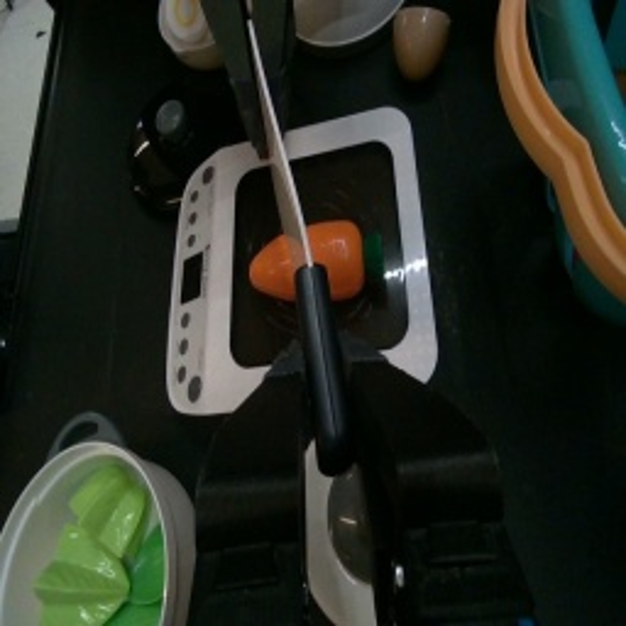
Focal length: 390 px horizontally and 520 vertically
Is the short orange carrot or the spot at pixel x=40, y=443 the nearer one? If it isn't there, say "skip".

The short orange carrot.

